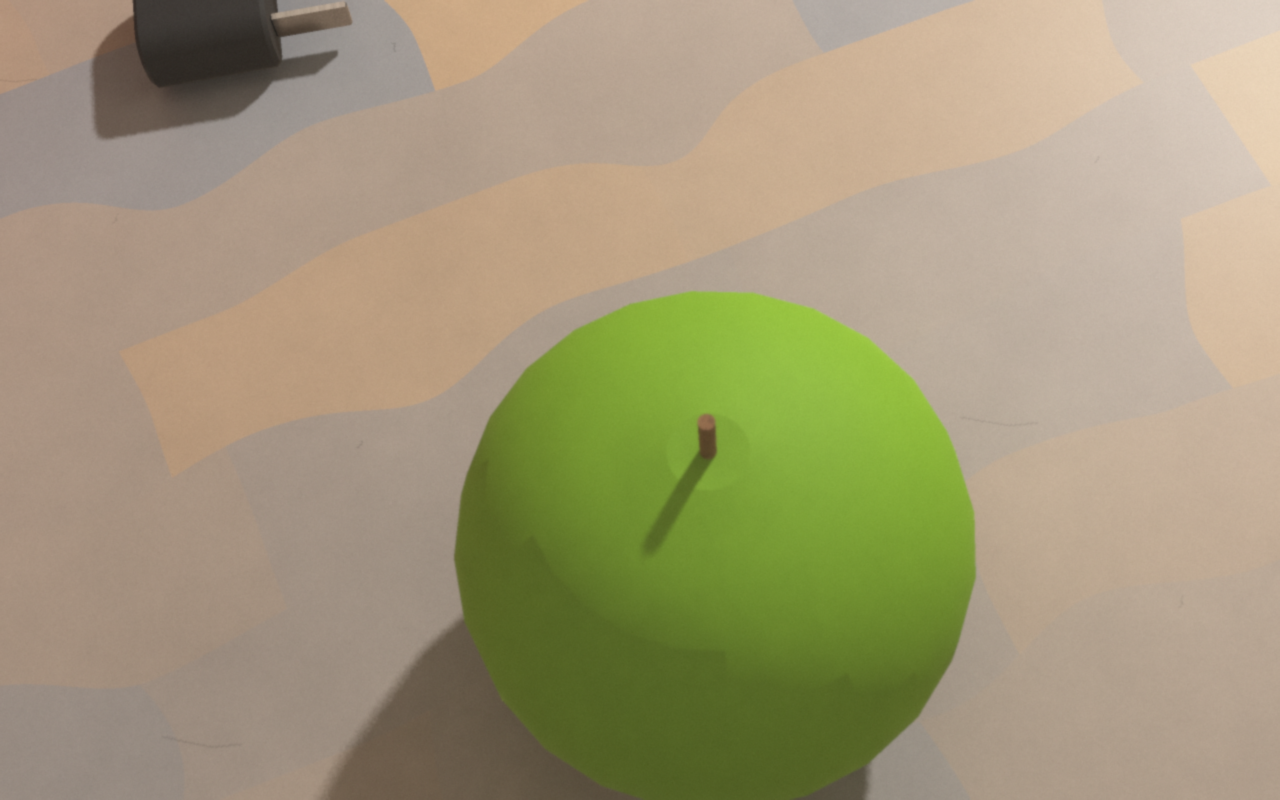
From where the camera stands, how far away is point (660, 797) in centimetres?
27.0

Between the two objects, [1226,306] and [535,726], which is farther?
[1226,306]

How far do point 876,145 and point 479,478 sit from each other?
135 mm

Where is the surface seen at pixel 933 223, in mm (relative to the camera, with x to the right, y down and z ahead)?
(59, -36, 356)

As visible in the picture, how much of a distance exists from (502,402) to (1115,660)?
121mm

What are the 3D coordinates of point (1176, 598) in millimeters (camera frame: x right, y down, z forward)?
(97, 36, 319)

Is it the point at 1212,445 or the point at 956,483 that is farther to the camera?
the point at 1212,445

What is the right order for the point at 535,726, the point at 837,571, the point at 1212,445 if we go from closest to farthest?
1. the point at 837,571
2. the point at 535,726
3. the point at 1212,445

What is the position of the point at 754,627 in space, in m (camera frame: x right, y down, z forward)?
(0.016, 0.032, 0.247)

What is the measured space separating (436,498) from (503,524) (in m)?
0.076

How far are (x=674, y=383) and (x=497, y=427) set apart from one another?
32 millimetres

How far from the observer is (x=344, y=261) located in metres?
0.360

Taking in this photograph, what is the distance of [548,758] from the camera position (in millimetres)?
313

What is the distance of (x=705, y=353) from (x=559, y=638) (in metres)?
0.047

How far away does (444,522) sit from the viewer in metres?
0.334

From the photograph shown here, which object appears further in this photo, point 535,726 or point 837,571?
point 535,726

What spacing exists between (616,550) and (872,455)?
0.040 metres

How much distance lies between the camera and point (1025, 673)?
12.39 inches

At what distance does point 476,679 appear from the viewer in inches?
12.61

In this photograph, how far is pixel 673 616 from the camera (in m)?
0.248

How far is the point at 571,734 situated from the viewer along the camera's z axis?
26.4 centimetres

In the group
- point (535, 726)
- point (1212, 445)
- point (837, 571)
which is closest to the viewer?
point (837, 571)

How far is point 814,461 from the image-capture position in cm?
25.3
